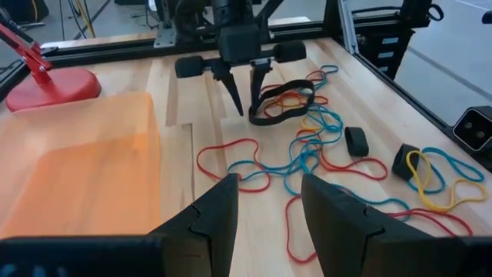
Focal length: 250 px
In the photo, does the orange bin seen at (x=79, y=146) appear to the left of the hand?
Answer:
yes
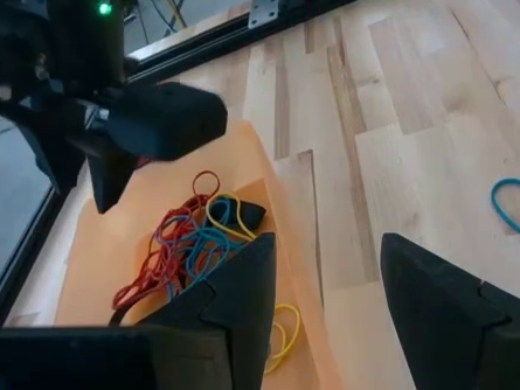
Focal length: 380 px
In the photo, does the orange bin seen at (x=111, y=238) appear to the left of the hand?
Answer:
yes
